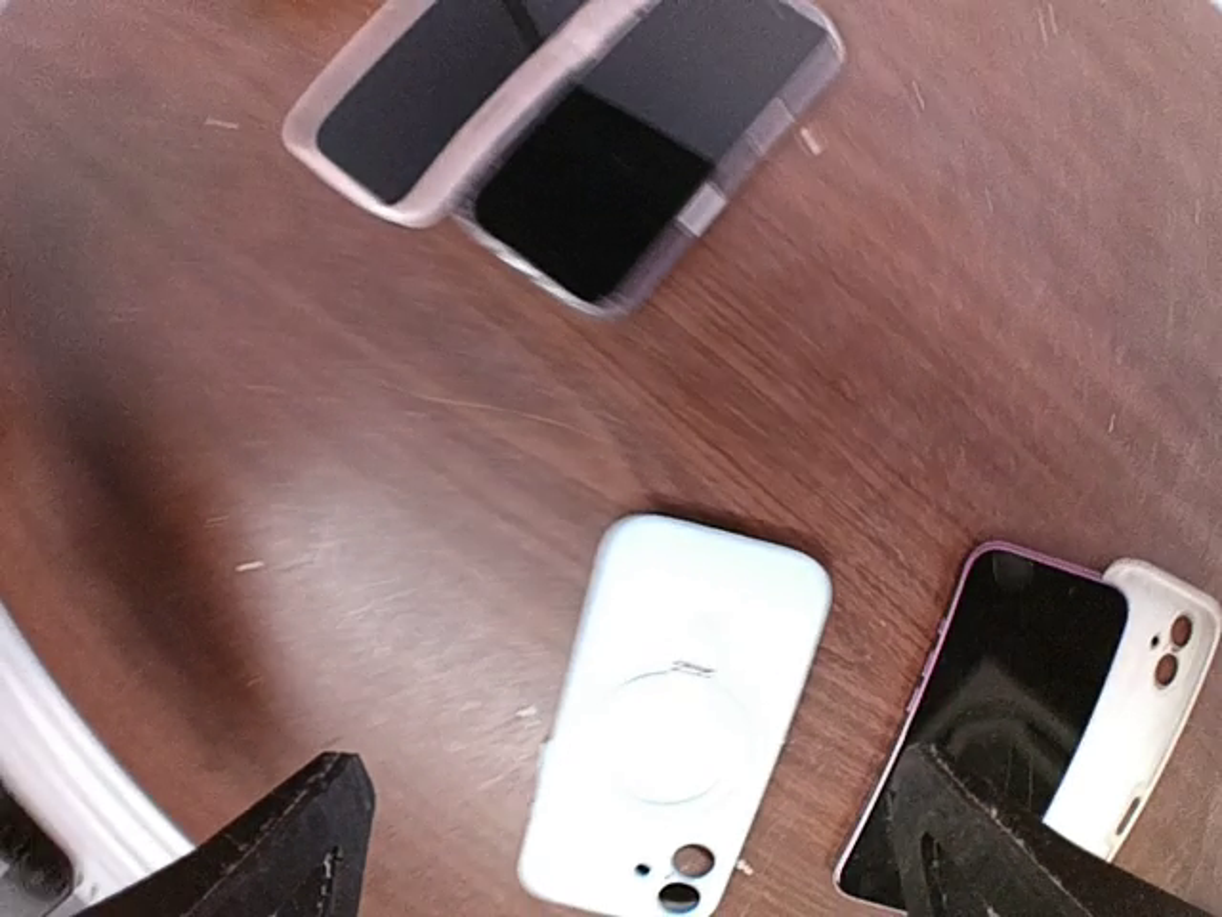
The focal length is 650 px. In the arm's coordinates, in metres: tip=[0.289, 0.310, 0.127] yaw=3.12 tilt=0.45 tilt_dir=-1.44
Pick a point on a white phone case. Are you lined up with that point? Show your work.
White phone case: pixel (701, 621)
Where the gripper would land: (653, 634)
Gap right in the image ≈ 0.015 m
Gap up in the image ≈ 0.004 m
Image right, in the arm's axes = (cos(yaw), sin(yaw)) = (cos(3.12), sin(3.12)) = (-1.000, 0.022)
Image up, in the arm's axes = (-sin(yaw), cos(yaw)) = (-0.022, -1.000)
Move = gap right × image right + gap up × image up = 0.015 × (-1.000, 0.022) + 0.004 × (-0.022, -1.000) = (-0.015, -0.004) m
New position = tip + move = (0.289, 0.310) + (-0.015, -0.004) = (0.274, 0.306) m
Length of the move = √((-0.015)² + (-0.004)²) = 0.016 m
Lined up (within 0.02 m)? 0.016 < 0.02, so yes
